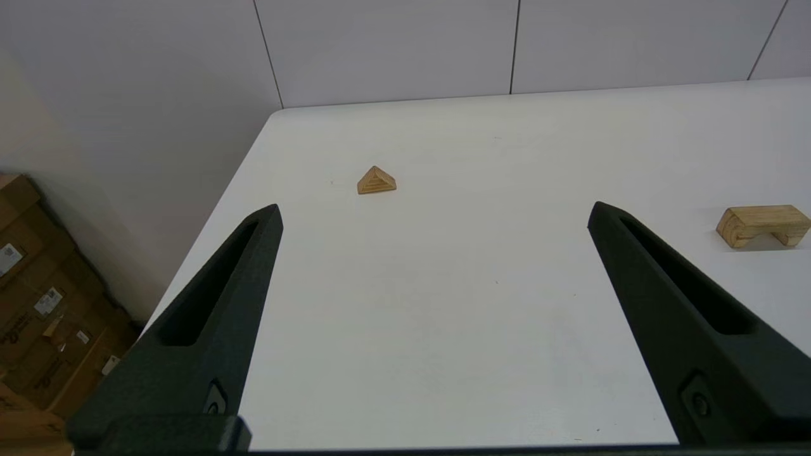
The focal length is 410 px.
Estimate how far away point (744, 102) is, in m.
0.640
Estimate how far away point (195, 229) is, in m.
0.908
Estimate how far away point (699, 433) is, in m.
0.077
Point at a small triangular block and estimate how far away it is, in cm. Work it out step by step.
Location: (376, 181)
Edge pixels: (358, 181), (392, 176)
Apparent size = √((392 − 358)² + (181 − 176)²) = 34 px
True size ≈ 4.2 cm
Depth = focal length × true size / apparent size = 410 × 4.2 / 34 = 50.6 cm
